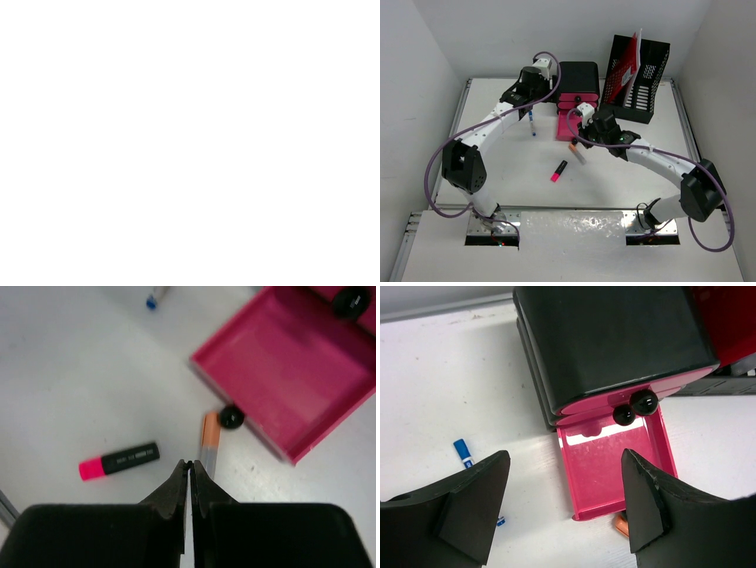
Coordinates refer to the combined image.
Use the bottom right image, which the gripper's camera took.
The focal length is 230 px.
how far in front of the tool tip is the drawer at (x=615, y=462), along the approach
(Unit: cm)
11.5 centimeters
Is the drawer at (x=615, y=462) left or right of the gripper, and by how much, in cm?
8.1 centimeters to the right
